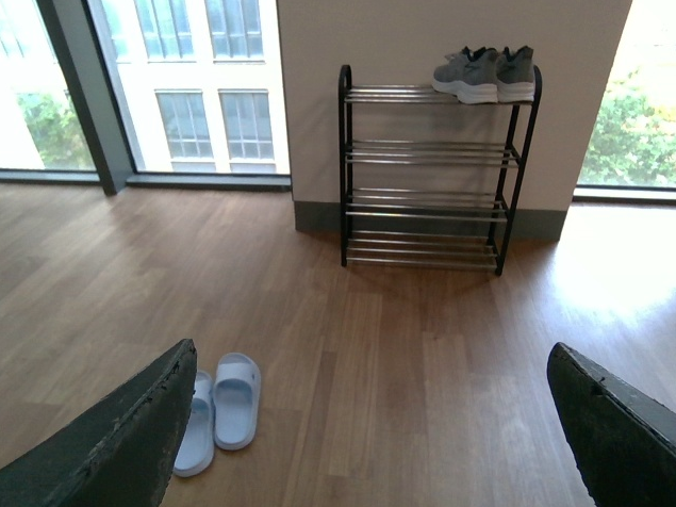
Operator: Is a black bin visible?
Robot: no
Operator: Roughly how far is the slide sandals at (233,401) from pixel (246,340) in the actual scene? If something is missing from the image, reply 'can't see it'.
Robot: 0.19 m
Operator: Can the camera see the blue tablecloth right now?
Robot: no
